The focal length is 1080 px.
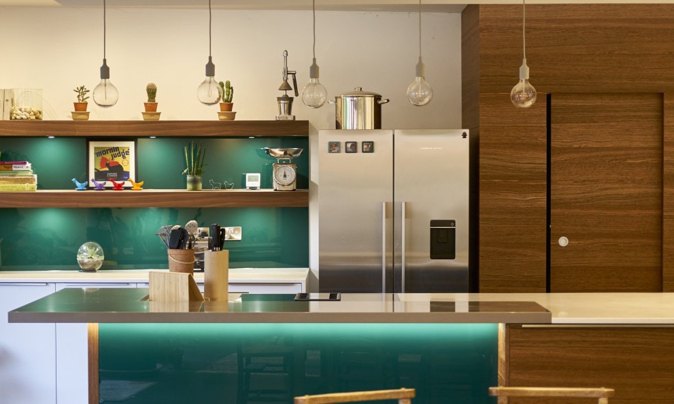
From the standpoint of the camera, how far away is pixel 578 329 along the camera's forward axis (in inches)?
198

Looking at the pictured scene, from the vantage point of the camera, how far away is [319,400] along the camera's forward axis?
3521 mm

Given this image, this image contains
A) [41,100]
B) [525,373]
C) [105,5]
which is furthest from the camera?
[41,100]

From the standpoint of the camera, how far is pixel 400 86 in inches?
309

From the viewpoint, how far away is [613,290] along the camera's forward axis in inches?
276

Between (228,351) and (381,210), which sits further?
(381,210)

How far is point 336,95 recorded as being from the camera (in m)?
7.73

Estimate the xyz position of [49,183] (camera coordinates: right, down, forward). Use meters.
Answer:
(-2.10, -0.13, 7.85)

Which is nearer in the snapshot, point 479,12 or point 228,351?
point 228,351

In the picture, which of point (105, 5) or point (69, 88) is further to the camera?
point (69, 88)

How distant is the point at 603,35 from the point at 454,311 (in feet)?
9.27

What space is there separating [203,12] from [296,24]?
67 centimetres

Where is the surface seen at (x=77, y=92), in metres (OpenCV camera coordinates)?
(-1.83, -0.78, 7.60)

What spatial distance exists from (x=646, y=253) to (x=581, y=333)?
2214 millimetres

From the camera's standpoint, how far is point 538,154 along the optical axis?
22.9ft

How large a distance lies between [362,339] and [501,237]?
2.19 m

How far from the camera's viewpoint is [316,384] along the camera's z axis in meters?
5.12

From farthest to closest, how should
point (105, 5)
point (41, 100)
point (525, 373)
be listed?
point (41, 100) > point (105, 5) > point (525, 373)

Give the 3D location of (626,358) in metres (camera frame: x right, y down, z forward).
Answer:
(1.33, 0.72, 5.05)

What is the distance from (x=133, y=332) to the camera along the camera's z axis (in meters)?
5.04

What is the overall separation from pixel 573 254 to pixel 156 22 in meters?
3.35

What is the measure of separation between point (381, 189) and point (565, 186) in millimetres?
1183

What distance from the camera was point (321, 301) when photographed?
518 centimetres
